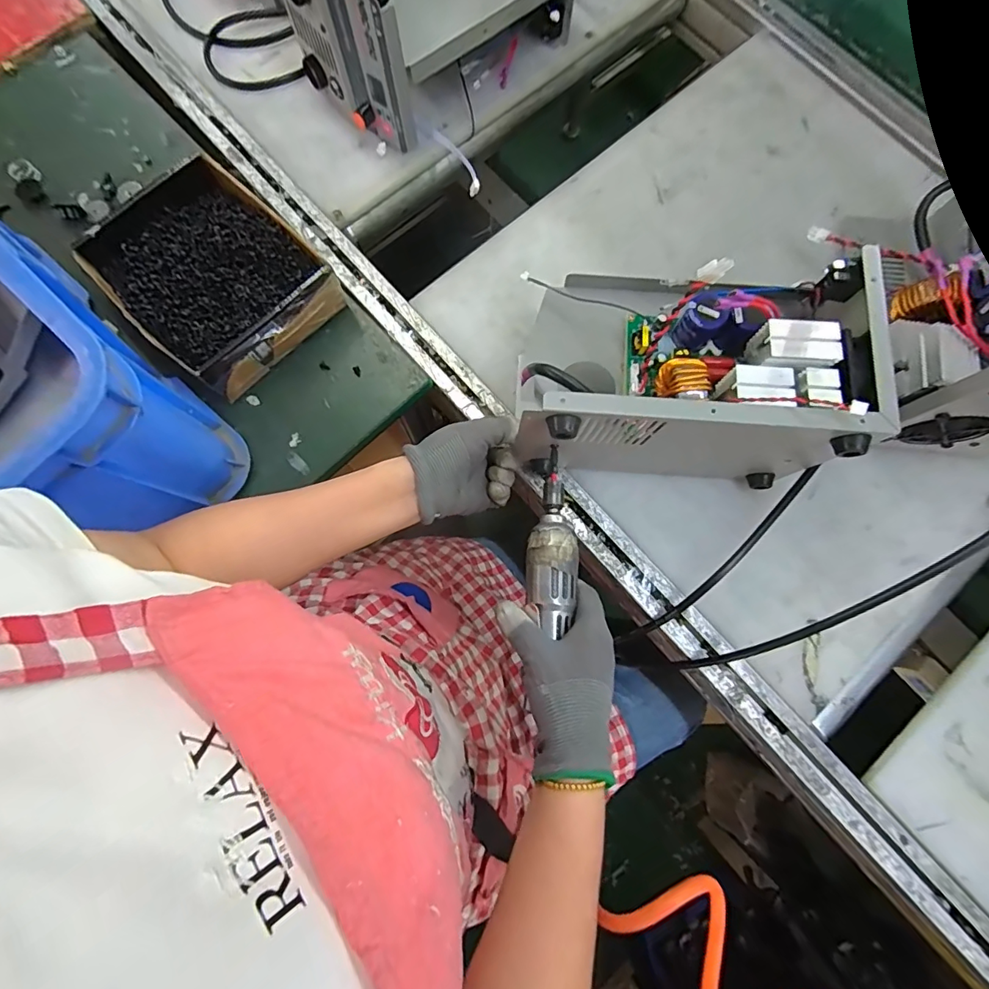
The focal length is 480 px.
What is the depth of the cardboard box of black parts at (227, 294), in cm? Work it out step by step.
Edges: (142, 190), (286, 357)
Physical size ≈ 22.7 cm
Apparent size = √((286 - 142)² + (357 - 190)²) = 221 px
Depth = focal length × physical size / apparent size = 480 × 22.7 / 221 = 49.3 cm
